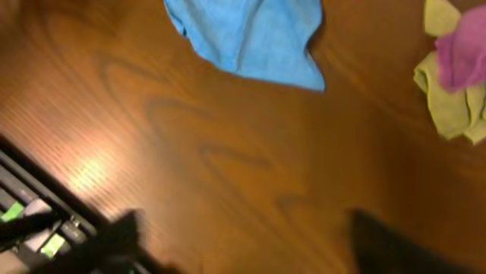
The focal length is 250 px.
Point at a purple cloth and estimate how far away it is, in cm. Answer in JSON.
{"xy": [461, 46], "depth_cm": 35.1}
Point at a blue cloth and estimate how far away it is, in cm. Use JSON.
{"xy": [248, 34], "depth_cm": 38.0}
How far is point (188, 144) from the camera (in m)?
0.353
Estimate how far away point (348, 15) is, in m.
0.402
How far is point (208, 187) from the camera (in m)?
0.349
